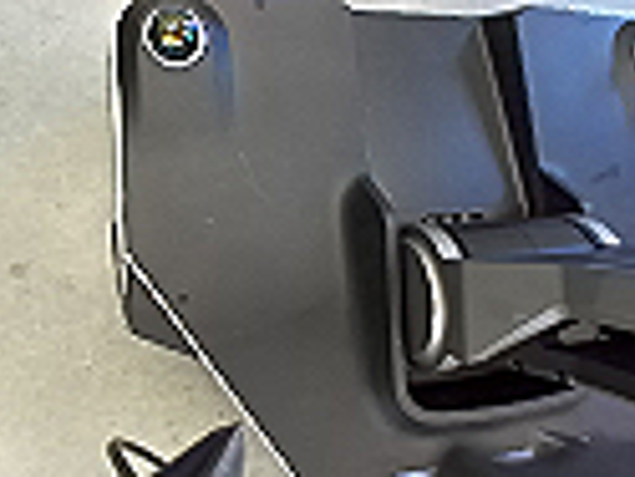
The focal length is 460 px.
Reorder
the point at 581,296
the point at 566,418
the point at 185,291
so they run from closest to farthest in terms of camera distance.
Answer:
the point at 581,296, the point at 185,291, the point at 566,418

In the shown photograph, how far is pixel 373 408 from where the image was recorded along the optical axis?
40.3 centimetres

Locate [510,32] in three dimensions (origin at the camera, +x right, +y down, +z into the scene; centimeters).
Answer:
(21.4, -22.8, 51.4)

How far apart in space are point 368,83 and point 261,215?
19.9 centimetres

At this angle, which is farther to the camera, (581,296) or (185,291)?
(185,291)

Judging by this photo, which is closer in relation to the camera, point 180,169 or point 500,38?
point 180,169

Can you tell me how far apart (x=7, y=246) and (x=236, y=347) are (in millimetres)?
449

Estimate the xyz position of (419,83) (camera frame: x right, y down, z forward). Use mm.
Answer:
(112, -172, 512)

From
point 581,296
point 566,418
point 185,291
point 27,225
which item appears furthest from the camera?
point 27,225

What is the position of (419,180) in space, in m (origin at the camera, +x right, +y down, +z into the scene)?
(0.106, -0.061, 0.484)

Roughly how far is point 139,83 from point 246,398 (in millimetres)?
286

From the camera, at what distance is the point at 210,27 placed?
414 mm

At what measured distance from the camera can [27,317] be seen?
645mm

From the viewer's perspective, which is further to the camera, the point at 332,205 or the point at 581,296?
the point at 332,205

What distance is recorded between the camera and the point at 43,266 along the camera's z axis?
64.8 cm

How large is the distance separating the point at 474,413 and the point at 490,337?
121 mm

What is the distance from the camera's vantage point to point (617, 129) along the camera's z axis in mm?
523

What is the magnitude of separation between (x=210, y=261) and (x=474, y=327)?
0.219 m

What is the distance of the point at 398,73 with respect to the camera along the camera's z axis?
50.8cm

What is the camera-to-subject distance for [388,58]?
1.672 ft

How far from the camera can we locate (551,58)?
0.513 metres

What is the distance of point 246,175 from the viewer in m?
0.412

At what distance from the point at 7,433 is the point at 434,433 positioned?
59.4 centimetres
